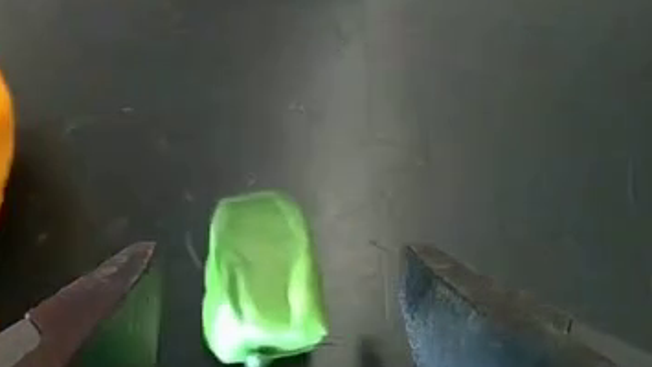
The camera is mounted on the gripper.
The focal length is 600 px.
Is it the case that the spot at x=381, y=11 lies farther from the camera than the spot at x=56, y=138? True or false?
True.
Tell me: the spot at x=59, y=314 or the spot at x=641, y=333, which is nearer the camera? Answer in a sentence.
Of the spot at x=59, y=314 and the spot at x=641, y=333, the shallower in depth is the spot at x=59, y=314.
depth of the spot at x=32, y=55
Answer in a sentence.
The range from the camera to the spot at x=32, y=55 is 16.4cm.
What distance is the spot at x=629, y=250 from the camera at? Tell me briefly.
Measured from the camera, the spot at x=629, y=250 is 15.3cm away.
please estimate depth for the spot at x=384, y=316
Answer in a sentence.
From where the picture was taken, the spot at x=384, y=316 is about 13.8cm away.
